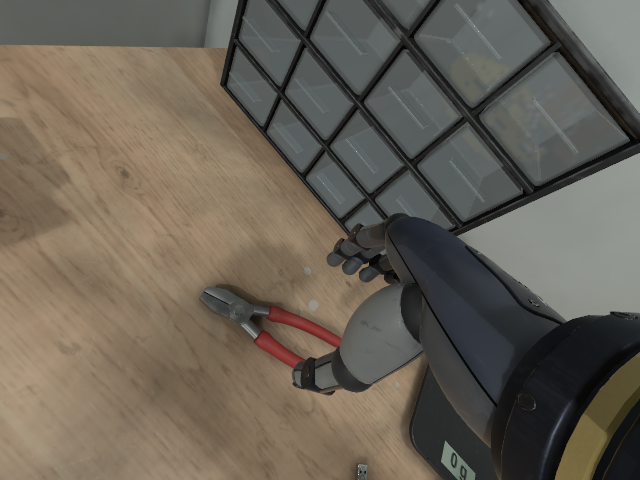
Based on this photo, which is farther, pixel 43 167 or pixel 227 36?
pixel 227 36

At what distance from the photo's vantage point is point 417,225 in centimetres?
11.8

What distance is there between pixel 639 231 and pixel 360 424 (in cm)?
46.1

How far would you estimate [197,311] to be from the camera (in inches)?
9.71

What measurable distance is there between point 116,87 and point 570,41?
45.3 centimetres

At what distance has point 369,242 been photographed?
6.44 inches

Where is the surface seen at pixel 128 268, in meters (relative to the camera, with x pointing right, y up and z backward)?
(-0.181, -0.027, -0.232)

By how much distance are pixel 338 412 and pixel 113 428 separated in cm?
20.6

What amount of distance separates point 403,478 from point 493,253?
1.280ft

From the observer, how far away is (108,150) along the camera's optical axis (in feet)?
0.877

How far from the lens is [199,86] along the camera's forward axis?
0.373 m

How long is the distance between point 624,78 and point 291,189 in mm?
425

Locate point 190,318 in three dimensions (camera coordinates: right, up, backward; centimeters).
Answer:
(-12.7, -7.7, -24.1)

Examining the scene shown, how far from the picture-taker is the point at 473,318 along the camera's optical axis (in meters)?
0.071

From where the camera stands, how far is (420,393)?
0.326 metres

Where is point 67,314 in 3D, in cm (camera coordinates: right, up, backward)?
(-20.4, -6.0, -19.9)

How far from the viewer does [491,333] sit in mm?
66

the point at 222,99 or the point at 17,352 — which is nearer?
the point at 17,352

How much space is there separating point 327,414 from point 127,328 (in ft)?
0.713

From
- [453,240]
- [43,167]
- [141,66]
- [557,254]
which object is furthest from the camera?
[557,254]

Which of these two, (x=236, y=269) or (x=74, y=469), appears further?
(x=236, y=269)

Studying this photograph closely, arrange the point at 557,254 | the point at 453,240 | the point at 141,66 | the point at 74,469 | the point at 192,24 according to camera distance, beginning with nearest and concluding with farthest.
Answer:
the point at 453,240
the point at 74,469
the point at 141,66
the point at 557,254
the point at 192,24

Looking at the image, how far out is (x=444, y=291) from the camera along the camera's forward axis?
0.082 meters
